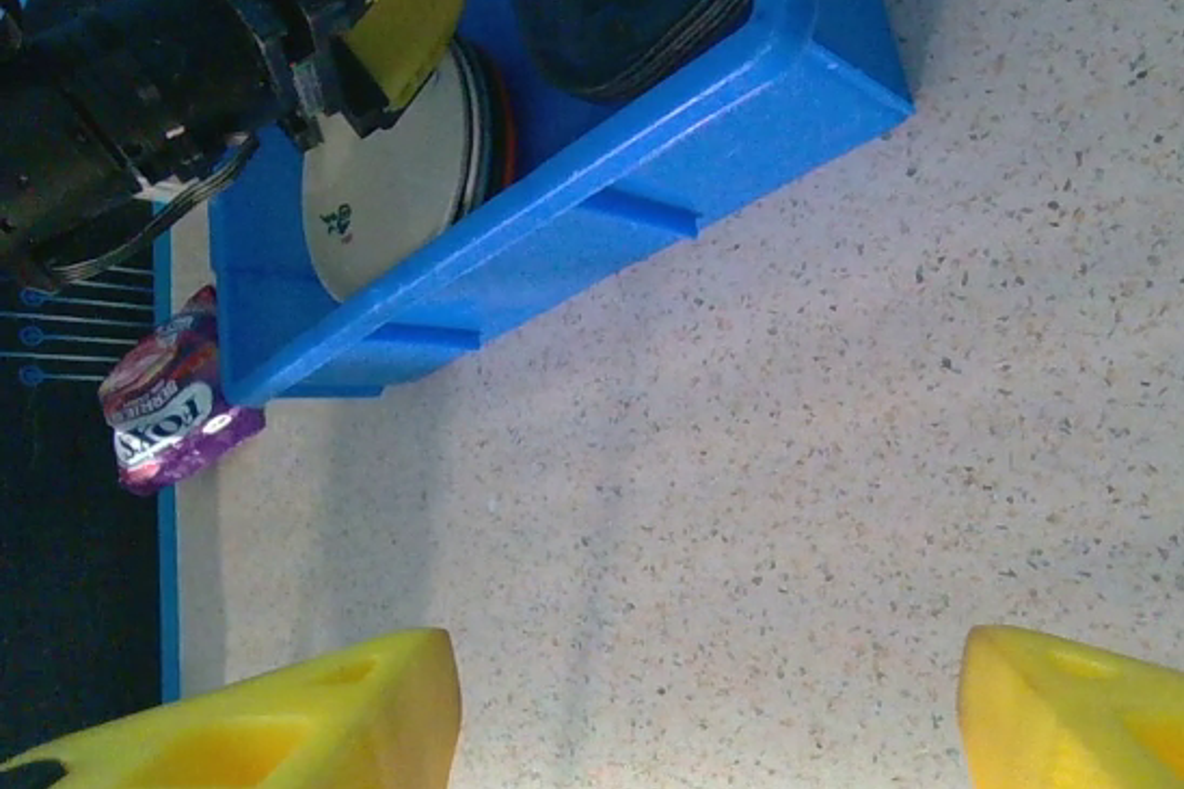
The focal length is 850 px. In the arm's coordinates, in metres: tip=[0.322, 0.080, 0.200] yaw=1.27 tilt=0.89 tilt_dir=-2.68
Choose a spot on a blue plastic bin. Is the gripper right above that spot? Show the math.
Blue plastic bin: pixel (804, 83)
Spot straight below the gripper: (1145, 549)
Error right in the picture ≈ -0.061 m
Error up in the picture ≈ 0.132 m
Picture right, in the arm's axes = (cos(yaw), sin(yaw)) = (cos(1.27), sin(1.27)) = (0.296, 0.955)
Picture up, in the arm's axes = (-sin(yaw), cos(yaw)) = (-0.955, 0.296)
Move = error right × picture right + error up × picture up = -0.061 × (0.296, 0.955) + 0.132 × (-0.955, 0.296) = (-0.144, -0.019) m
Goal = tip + move = (0.322, 0.080) + (-0.144, -0.019) = (0.178, 0.061) m
Distance to move = √((-0.144)² + (-0.019)²) = 0.145 m
Lined up (within 0.02 m)? 0.145 ≥ 0.02, so no
